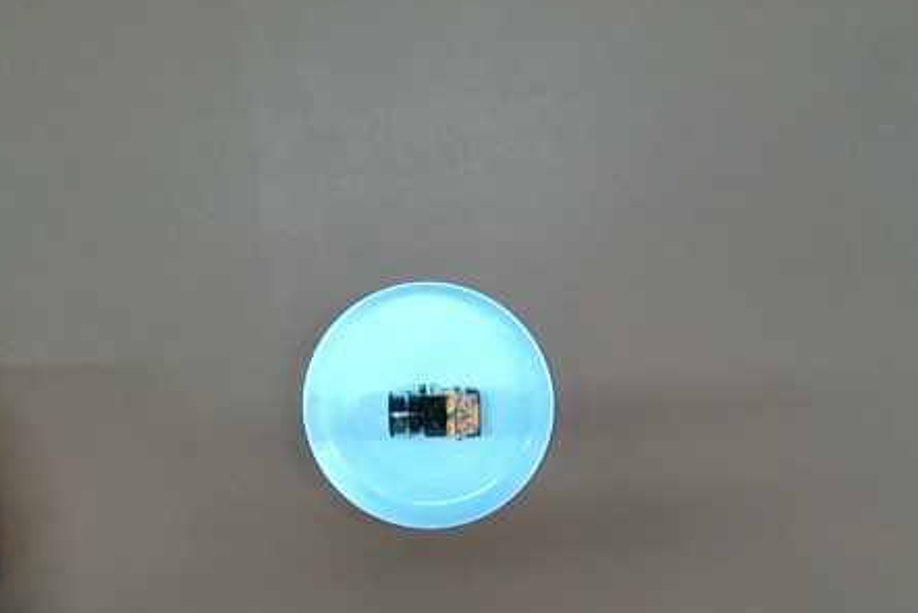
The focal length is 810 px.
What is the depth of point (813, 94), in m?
0.560
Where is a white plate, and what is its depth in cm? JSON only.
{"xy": [416, 335], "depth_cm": 59.9}
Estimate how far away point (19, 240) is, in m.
0.587
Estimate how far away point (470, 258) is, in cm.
58.7
